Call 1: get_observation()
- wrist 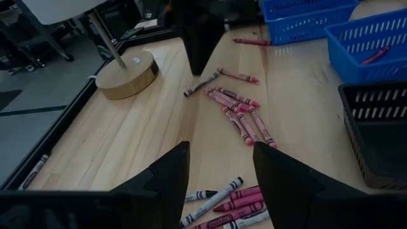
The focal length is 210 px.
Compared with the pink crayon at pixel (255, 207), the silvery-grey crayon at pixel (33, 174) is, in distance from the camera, farther.
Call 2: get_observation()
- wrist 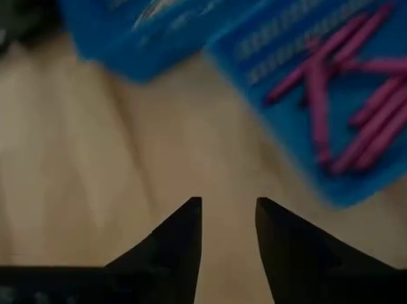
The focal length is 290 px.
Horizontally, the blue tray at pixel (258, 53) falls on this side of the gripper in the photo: right
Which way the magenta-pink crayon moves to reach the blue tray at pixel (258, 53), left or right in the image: left.
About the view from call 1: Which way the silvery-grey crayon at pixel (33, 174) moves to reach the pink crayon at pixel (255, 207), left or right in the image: right.
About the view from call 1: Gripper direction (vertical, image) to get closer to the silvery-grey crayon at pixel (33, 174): down.
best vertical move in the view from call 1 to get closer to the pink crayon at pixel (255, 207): down
